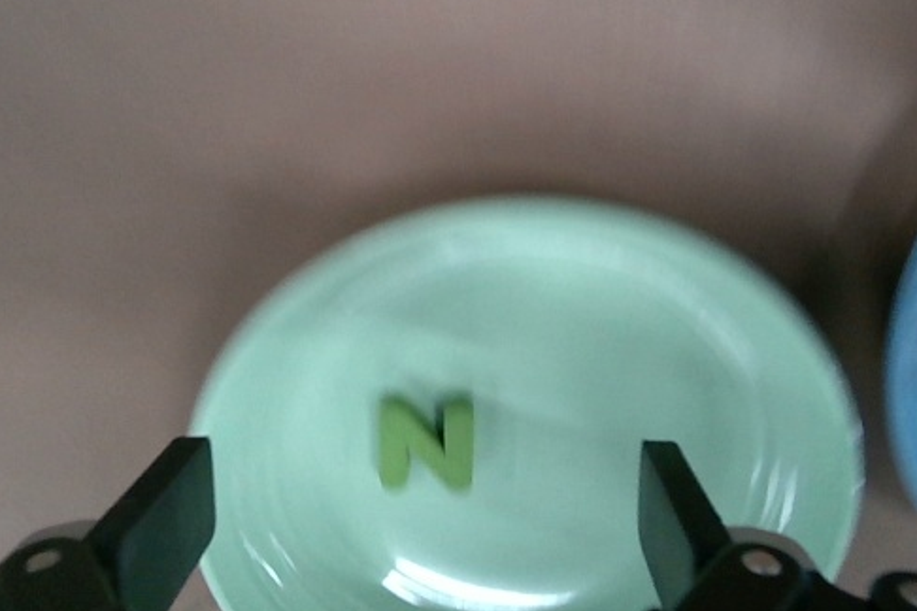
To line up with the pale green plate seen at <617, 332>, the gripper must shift right.
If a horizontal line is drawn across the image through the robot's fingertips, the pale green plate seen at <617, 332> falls above it.
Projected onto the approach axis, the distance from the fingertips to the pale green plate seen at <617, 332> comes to 6cm.
